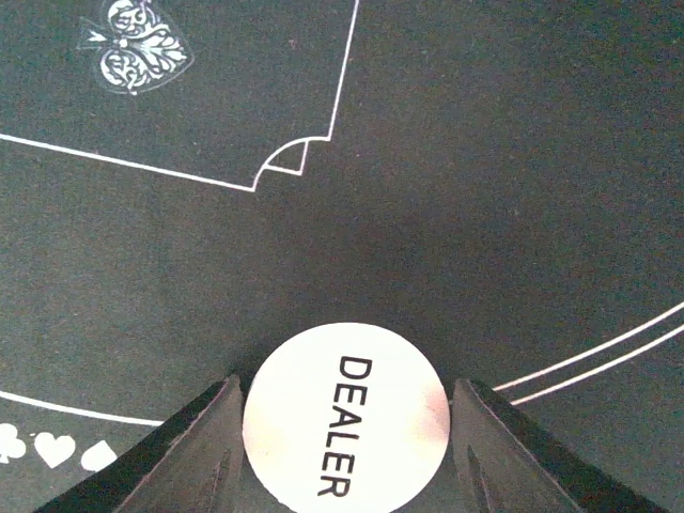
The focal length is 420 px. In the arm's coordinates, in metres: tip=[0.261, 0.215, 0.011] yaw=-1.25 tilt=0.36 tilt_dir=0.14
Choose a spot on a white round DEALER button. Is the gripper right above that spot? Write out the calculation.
White round DEALER button: pixel (344, 428)
Going straight down, the gripper lands at: (349, 403)
Error right in the image ≈ -0.001 m
Error up in the image ≈ -0.006 m
Image right, in the arm's axes = (cos(yaw), sin(yaw)) = (cos(-1.25), sin(-1.25)) = (0.315, -0.949)
Image up, in the arm's axes = (-sin(yaw), cos(yaw)) = (0.949, 0.315)
Move = error right × image right + error up × image up = -0.001 × (0.315, -0.949) + (-0.006) × (0.949, 0.315) = (-0.006, -0.001) m
Goal = tip + move = (0.261, 0.215) + (-0.006, -0.001) = (0.255, 0.214) m
Length of the move = √((-0.006)² + (-0.001)²) = 0.006 m
Lined up (within 0.02 m)? 0.006 < 0.02, so yes
